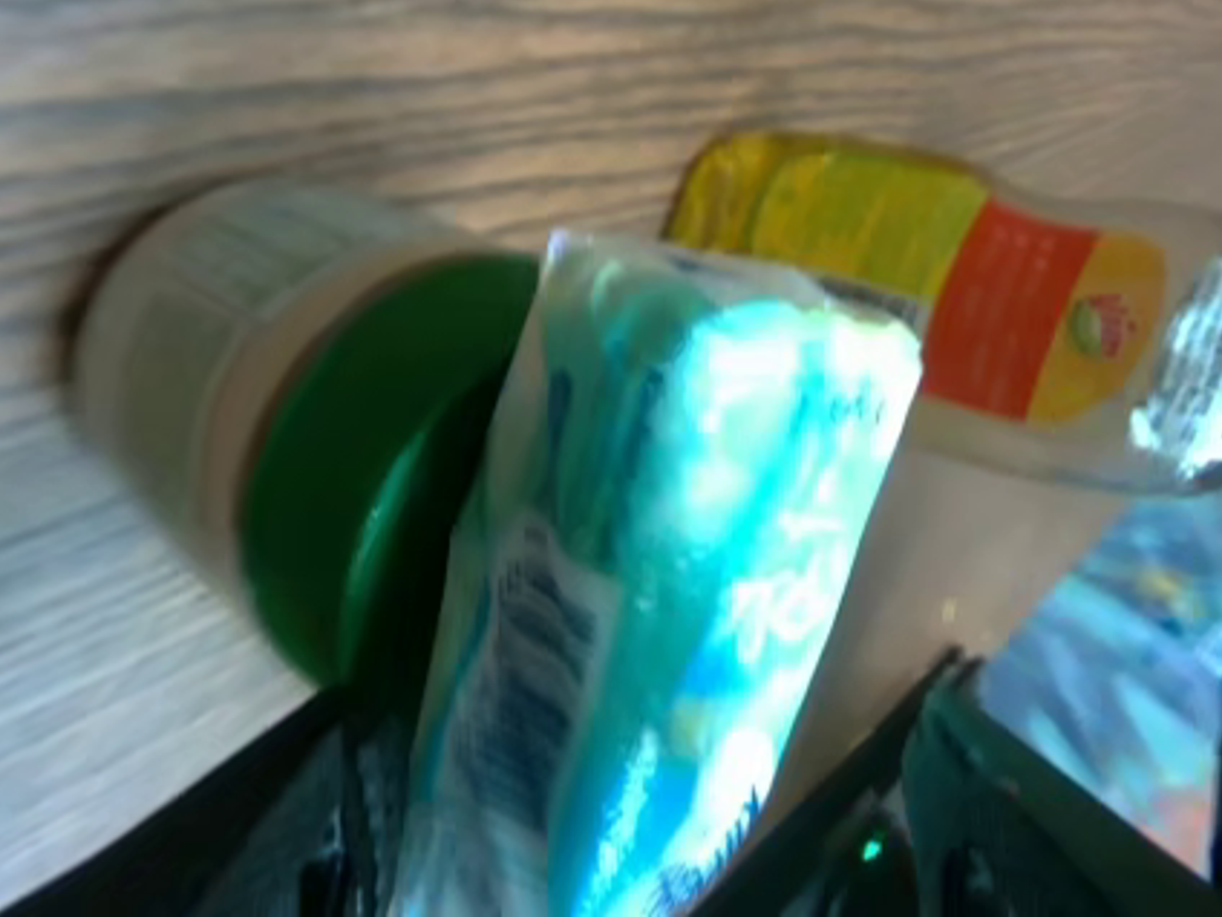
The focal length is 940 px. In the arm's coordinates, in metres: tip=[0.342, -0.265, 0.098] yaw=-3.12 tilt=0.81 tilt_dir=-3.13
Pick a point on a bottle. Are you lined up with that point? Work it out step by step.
Bottle: pixel (1131, 367)
Going straight down, the gripper lands at: (633, 730)
Gap right in the image ≈ 0.125 m
Gap up in the image ≈ 0.002 m
Image right, in the arm's axes = (cos(yaw), sin(yaw)) = (cos(-3.12), sin(-3.12)) = (-1.000, -0.022)
Image up, in the arm's axes = (-sin(yaw), cos(yaw)) = (0.022, -1.000)
Move = gap right × image right + gap up × image up = 0.125 × (-1.000, -0.022) + 0.002 × (0.022, -1.000) = (-0.125, -0.005) m
New position = tip + move = (0.342, -0.265) + (-0.125, -0.005) = (0.217, -0.270) m
Length of the move = √((-0.125)² + (-0.005)²) = 0.125 m
Lined up (within 0.02 m)? 0.125 ≥ 0.02, so no
